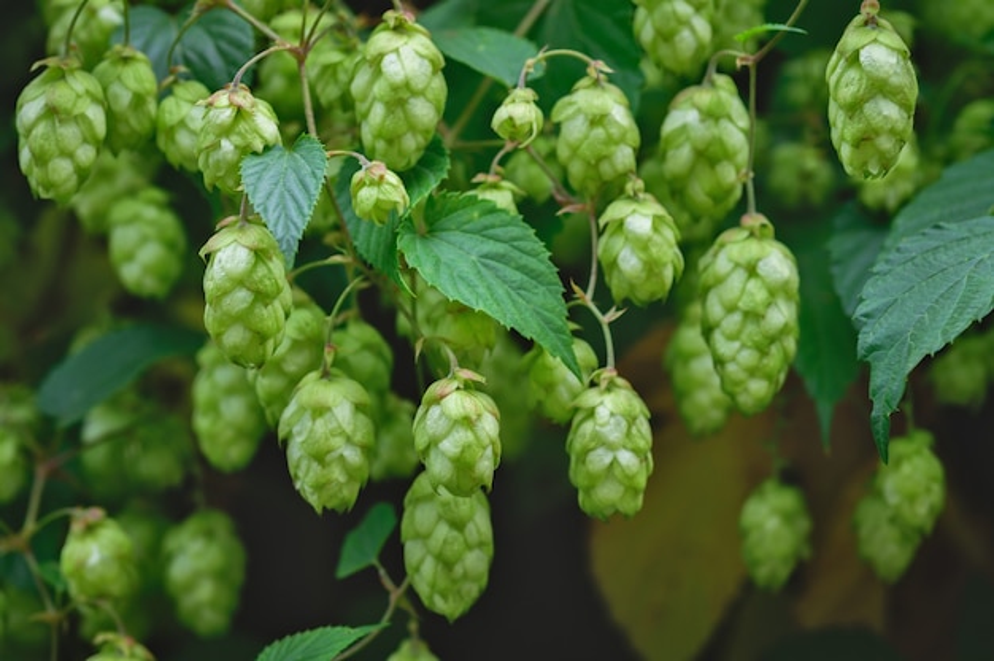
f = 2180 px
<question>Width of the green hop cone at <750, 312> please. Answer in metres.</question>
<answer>0.019 metres</answer>
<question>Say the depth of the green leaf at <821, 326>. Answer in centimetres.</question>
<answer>52.6 centimetres</answer>
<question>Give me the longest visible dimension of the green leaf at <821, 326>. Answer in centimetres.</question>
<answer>5.3 centimetres</answer>
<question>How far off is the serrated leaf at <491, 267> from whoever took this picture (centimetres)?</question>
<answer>43.2 centimetres</answer>
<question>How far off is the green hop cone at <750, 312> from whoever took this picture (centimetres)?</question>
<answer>44.5 centimetres</answer>
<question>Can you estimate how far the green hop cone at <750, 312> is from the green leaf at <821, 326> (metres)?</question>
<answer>0.086 metres</answer>
